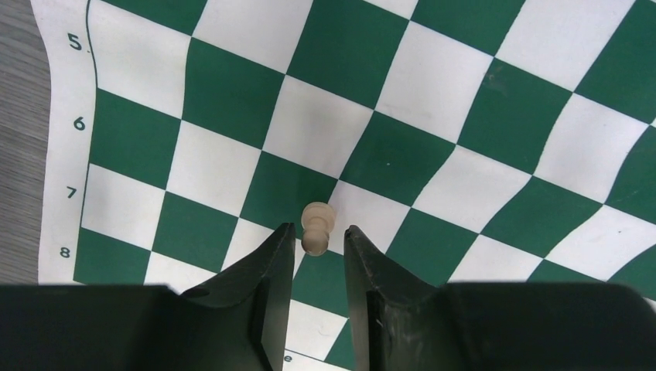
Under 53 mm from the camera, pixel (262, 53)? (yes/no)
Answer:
no
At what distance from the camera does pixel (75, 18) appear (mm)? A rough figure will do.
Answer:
Looks like 127 mm.
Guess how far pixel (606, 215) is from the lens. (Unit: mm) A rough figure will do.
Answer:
Around 150 mm.
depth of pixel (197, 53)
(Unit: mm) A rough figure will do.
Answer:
Roughly 130 mm from the viewpoint.
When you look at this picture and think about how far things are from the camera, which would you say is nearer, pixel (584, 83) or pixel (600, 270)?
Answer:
That would be pixel (584, 83).
